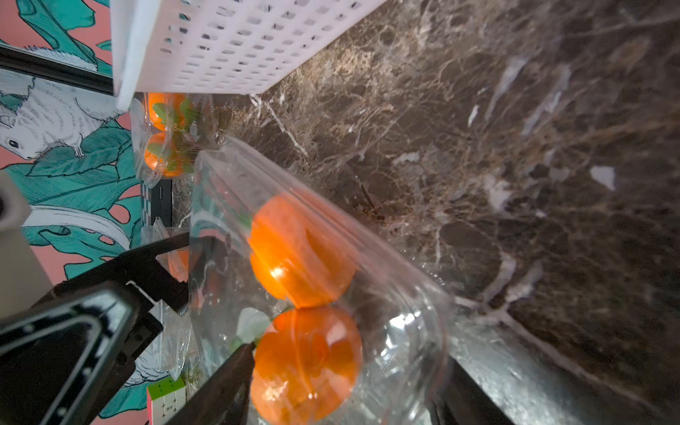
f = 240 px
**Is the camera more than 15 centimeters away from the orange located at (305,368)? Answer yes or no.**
No.

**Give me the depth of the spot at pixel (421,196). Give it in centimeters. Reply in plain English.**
The spot at pixel (421,196) sits 12.8 centimeters from the camera.

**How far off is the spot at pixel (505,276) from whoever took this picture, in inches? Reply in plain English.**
The spot at pixel (505,276) sits 4.0 inches from the camera.

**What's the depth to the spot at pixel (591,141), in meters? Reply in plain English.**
The depth of the spot at pixel (591,141) is 0.084 meters.

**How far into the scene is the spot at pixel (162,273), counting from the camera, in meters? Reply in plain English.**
The depth of the spot at pixel (162,273) is 0.191 meters.

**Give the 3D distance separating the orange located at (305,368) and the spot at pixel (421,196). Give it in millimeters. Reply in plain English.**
The orange located at (305,368) and the spot at pixel (421,196) sit about 94 millimeters from each other.

